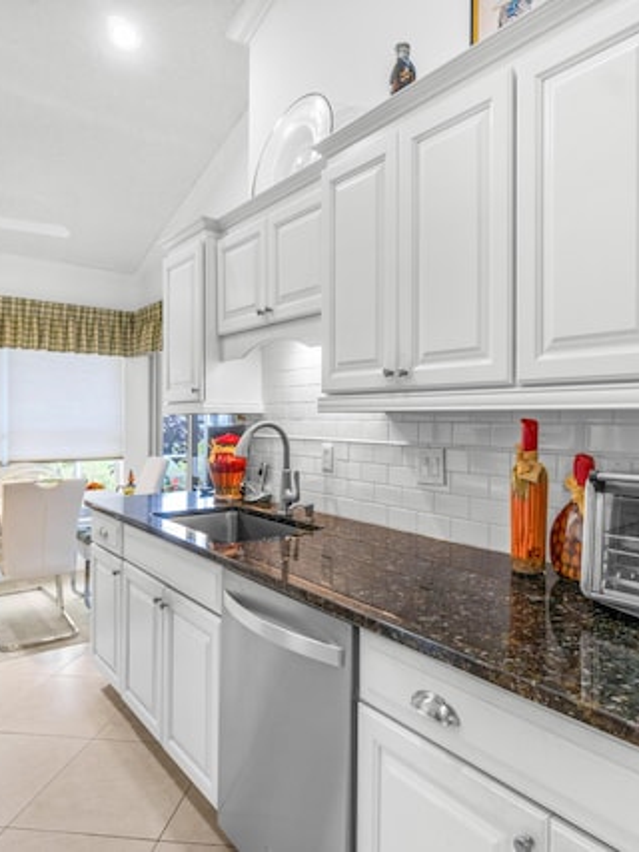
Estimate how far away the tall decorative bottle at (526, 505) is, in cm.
144.4
